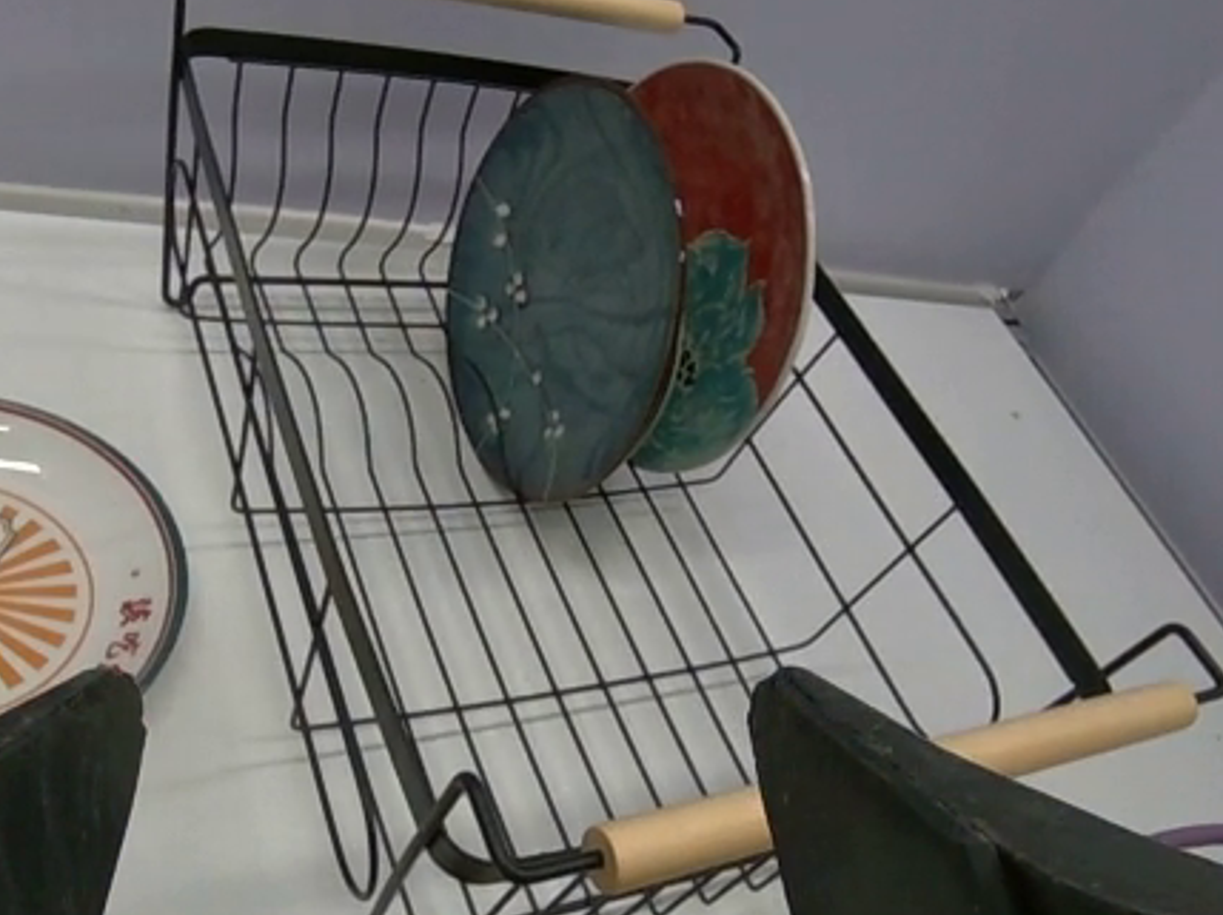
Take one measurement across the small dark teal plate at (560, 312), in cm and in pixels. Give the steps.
True size: about 20.3 cm
Edge pixels: (564, 81), (564, 497)
Apparent size = 497 - 81 = 416 px
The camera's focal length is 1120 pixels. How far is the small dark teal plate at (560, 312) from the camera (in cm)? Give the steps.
Distance = focal length * true size / apparent size = 1120 * 20.3 / 416 = 54.7 cm
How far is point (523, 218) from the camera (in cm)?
58.0
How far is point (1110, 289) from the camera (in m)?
0.915
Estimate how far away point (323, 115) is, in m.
0.650
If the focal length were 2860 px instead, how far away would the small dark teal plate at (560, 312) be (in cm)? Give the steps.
Distance = focal length * true size / apparent size = 2860 * 20.3 / 416 = 139.6 cm
